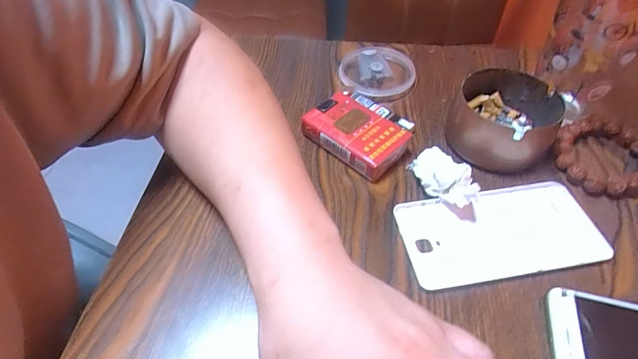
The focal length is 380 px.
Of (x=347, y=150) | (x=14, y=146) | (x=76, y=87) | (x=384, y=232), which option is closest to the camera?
(x=14, y=146)

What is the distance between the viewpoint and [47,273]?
0.244m

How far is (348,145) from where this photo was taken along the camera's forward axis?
0.322 meters

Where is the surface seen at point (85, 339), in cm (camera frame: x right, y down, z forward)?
(-14.7, 10.1, 24.0)

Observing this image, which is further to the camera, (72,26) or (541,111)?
(541,111)

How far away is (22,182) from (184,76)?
0.126 m

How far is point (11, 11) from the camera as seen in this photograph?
0.191 m

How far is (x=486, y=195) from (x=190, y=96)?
0.242 m

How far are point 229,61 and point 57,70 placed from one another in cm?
12.3

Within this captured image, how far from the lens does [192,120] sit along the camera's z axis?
27.3 centimetres

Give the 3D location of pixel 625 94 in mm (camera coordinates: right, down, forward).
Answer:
(310, -86, 386)

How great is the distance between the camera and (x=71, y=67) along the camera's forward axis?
0.228 meters

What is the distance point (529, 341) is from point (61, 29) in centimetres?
33.6

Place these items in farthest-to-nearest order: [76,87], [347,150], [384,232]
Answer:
[347,150]
[384,232]
[76,87]

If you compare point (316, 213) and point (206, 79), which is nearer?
point (316, 213)

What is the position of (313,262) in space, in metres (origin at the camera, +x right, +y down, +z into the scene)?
(-0.003, 0.046, 0.215)

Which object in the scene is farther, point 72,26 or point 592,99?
point 592,99

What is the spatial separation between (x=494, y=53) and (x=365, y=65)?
158 millimetres

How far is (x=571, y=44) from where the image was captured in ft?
1.043

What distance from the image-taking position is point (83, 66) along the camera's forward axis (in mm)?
233

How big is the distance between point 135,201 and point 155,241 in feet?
0.836

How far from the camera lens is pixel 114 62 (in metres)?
0.248

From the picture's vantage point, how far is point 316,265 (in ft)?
0.702
